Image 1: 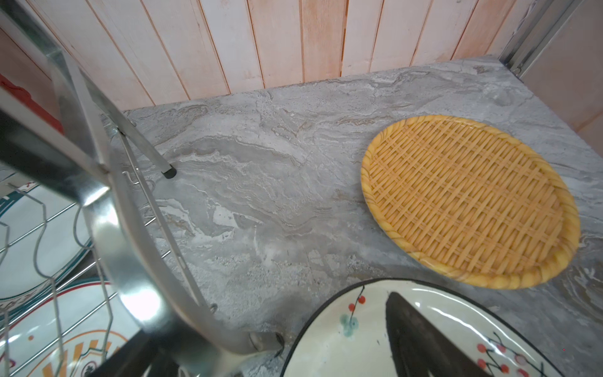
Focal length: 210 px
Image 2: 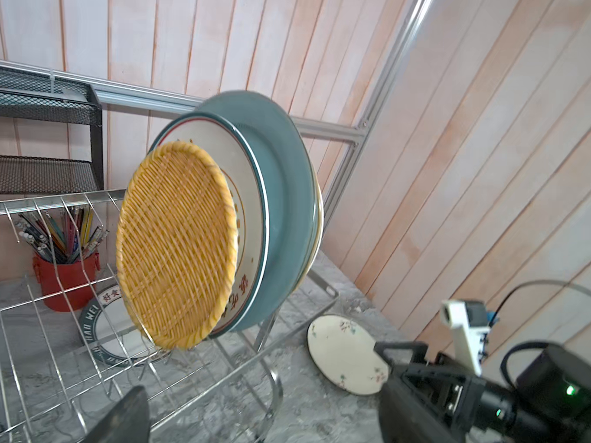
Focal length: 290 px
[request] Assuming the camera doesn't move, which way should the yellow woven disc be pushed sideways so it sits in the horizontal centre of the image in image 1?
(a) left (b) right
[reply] a
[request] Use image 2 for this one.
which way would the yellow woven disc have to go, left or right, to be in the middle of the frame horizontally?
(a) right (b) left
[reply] a
